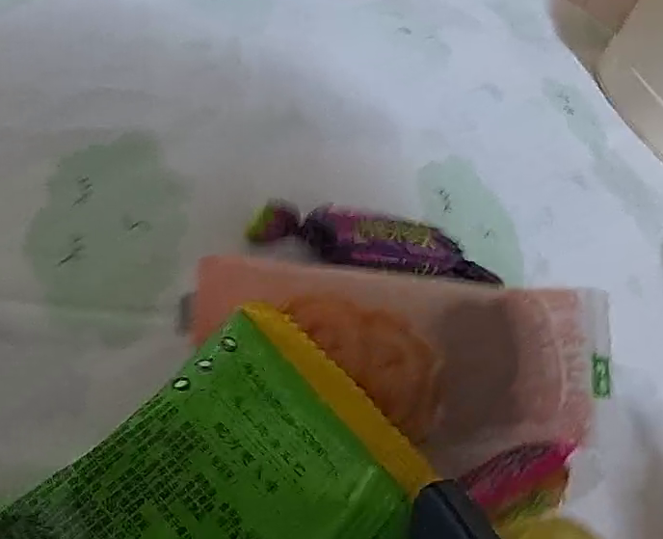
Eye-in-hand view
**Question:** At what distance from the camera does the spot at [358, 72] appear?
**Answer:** Around 24.3 cm

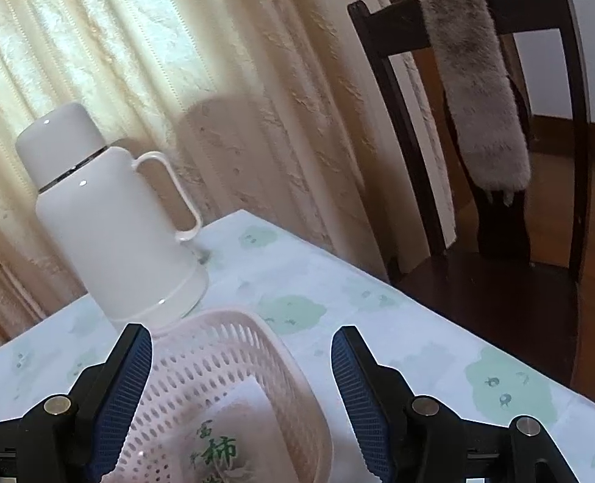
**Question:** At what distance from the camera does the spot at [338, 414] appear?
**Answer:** Around 21.5 cm

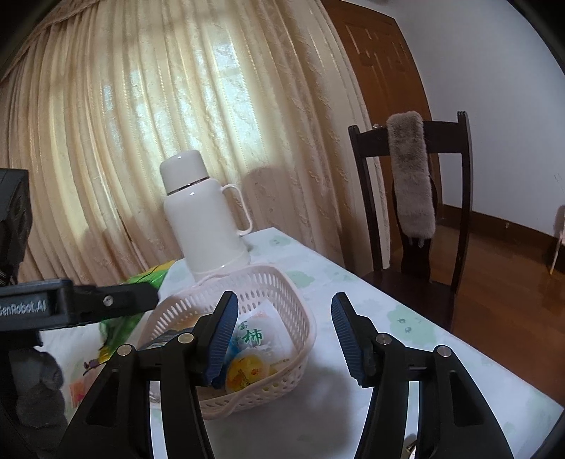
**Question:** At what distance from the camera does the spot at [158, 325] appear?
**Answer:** Around 20.2 cm

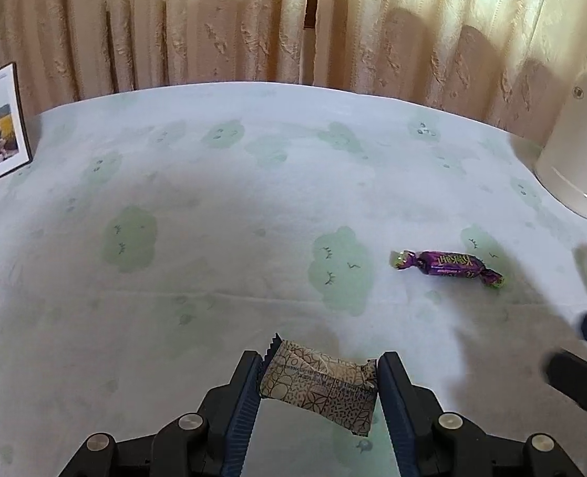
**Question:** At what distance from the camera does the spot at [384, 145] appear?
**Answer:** Around 33.4 cm

